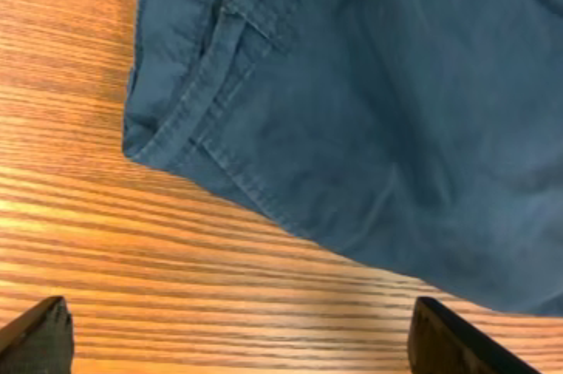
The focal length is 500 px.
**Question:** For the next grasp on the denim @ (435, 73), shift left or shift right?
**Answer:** right

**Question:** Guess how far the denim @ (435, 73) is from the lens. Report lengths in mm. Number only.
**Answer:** 240

